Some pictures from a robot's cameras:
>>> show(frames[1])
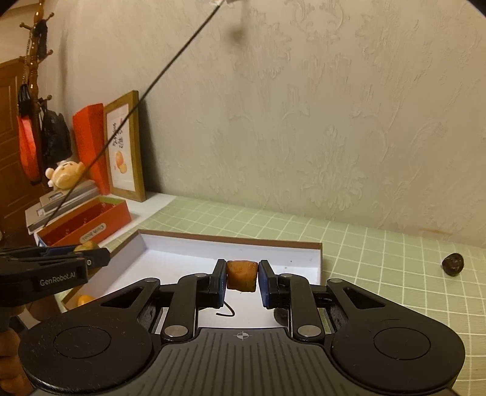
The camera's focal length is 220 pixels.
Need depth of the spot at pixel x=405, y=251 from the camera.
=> Seen from the camera, the spot at pixel x=405, y=251 lies at a depth of 30.7cm.
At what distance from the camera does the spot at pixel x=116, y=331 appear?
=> The spot at pixel x=116, y=331 has a depth from the camera of 5.1cm.
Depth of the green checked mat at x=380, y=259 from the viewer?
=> The camera's distance to the green checked mat at x=380, y=259 comes out to 30.7cm.
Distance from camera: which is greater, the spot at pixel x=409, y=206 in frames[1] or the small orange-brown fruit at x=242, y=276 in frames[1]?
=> Between the spot at pixel x=409, y=206 in frames[1] and the small orange-brown fruit at x=242, y=276 in frames[1], the more distant from the lens is the spot at pixel x=409, y=206 in frames[1].
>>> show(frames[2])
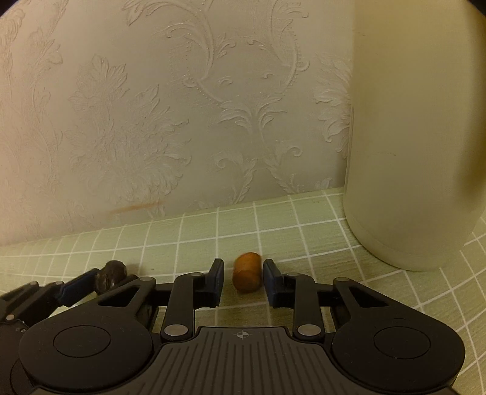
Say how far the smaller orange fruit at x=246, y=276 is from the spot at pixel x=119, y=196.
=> A string stretched from the smaller orange fruit at x=246, y=276 to the spot at pixel x=119, y=196 would measure 18.2cm.
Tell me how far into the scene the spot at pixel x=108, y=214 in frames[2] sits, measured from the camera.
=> The camera sees the spot at pixel x=108, y=214 in frames[2] at a depth of 25.1cm.
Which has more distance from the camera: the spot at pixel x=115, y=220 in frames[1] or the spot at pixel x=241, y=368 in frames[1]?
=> Between the spot at pixel x=115, y=220 in frames[1] and the spot at pixel x=241, y=368 in frames[1], the one that lies farther from the camera is the spot at pixel x=115, y=220 in frames[1].
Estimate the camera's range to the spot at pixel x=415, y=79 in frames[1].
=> From where the picture was taken, the spot at pixel x=415, y=79 in frames[1] is about 24.8cm away.
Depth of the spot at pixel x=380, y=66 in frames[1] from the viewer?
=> The camera's distance to the spot at pixel x=380, y=66 in frames[1] comes out to 27.5cm.
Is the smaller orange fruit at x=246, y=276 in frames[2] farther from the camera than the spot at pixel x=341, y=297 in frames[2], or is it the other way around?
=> Between the spot at pixel x=341, y=297 in frames[2] and the smaller orange fruit at x=246, y=276 in frames[2], the one that lies farther from the camera is the smaller orange fruit at x=246, y=276 in frames[2].
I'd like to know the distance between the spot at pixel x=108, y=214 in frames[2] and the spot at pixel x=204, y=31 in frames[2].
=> The distance separating the spot at pixel x=108, y=214 in frames[2] and the spot at pixel x=204, y=31 in frames[2] is roughly 23.0cm.
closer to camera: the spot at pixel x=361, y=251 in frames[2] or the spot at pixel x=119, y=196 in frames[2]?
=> Between the spot at pixel x=361, y=251 in frames[2] and the spot at pixel x=119, y=196 in frames[2], the one that comes first in depth is the spot at pixel x=361, y=251 in frames[2].
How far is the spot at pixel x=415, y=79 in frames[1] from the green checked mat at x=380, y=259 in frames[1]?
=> The actual distance between the spot at pixel x=415, y=79 in frames[1] and the green checked mat at x=380, y=259 in frames[1] is close to 30.9cm.
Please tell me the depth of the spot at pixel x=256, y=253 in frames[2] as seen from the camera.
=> The camera is separated from the spot at pixel x=256, y=253 in frames[2] by 15.9cm.
